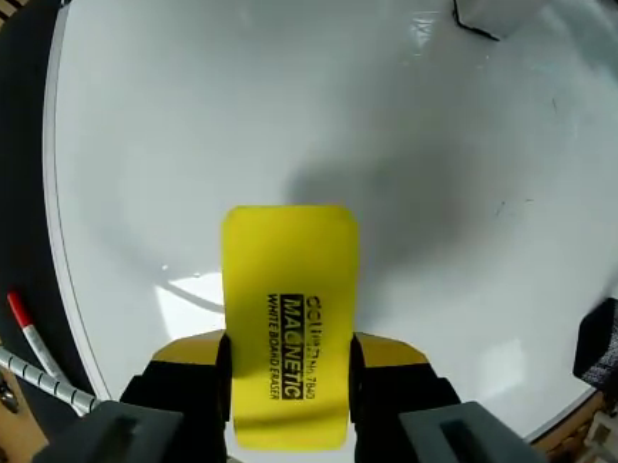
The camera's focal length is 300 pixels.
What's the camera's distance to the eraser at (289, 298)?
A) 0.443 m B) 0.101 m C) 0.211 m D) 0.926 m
B)

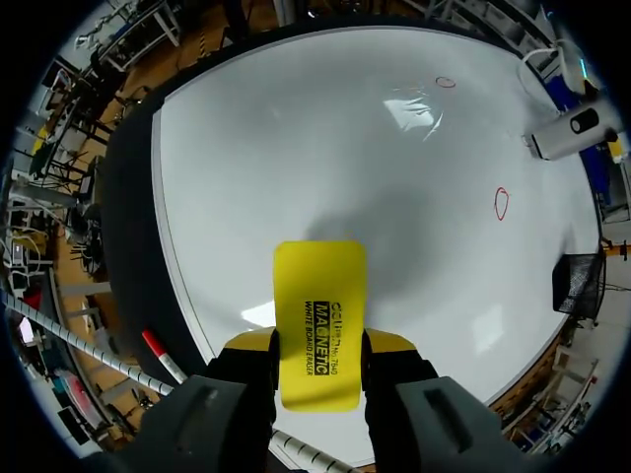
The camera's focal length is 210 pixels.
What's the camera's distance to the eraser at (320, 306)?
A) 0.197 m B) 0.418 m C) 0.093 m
C)

